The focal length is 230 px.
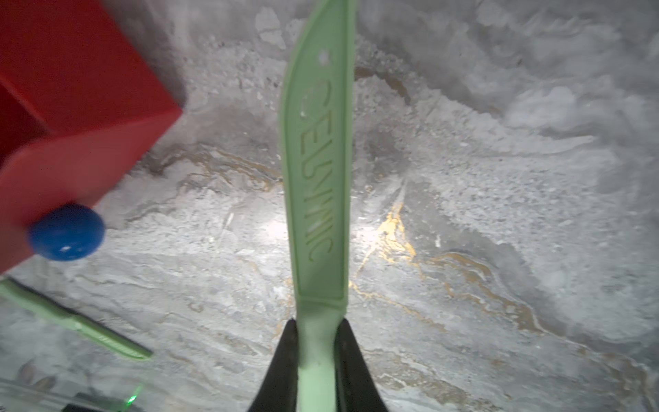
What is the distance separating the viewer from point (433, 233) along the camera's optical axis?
0.133 m

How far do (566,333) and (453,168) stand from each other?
0.131 meters

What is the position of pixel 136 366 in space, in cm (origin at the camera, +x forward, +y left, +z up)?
(26.6, 21.1, -17.8)

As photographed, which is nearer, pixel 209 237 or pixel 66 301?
pixel 209 237

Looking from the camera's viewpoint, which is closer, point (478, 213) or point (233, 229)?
point (478, 213)

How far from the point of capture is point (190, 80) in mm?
123

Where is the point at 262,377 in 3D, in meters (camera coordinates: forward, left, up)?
(0.228, 0.057, -0.163)

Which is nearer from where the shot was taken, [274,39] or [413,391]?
[274,39]

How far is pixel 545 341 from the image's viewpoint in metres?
0.150

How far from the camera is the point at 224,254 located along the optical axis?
0.169 meters

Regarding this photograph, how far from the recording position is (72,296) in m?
0.229

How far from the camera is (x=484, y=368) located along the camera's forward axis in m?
0.170

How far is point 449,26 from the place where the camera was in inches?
3.73

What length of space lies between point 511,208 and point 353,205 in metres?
0.081

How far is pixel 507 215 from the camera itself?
0.398 ft

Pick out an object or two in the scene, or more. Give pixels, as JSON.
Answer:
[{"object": "held knife", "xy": [316, 171]}]

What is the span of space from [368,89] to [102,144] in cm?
11.7

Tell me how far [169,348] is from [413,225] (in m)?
0.266
